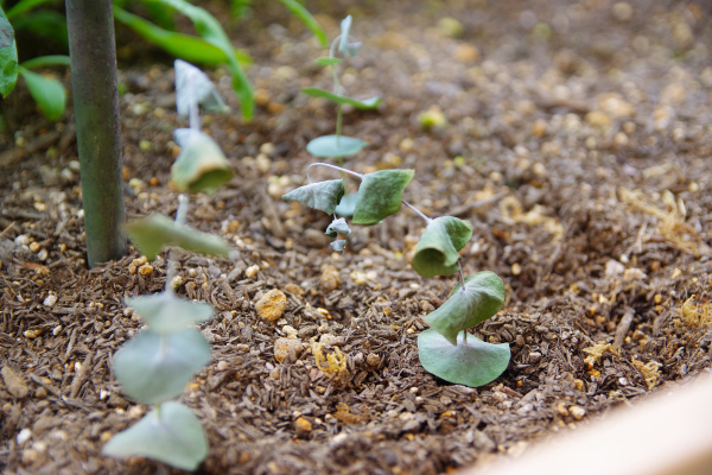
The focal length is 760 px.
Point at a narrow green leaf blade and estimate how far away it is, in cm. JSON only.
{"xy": [172, 236], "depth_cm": 27.5}
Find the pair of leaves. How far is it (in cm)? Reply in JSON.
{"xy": [367, 196], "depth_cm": 32.9}
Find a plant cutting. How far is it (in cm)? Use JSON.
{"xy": [173, 312], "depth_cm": 27.1}
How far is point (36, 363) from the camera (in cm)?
34.1
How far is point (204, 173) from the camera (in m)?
0.264
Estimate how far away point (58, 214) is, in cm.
41.0
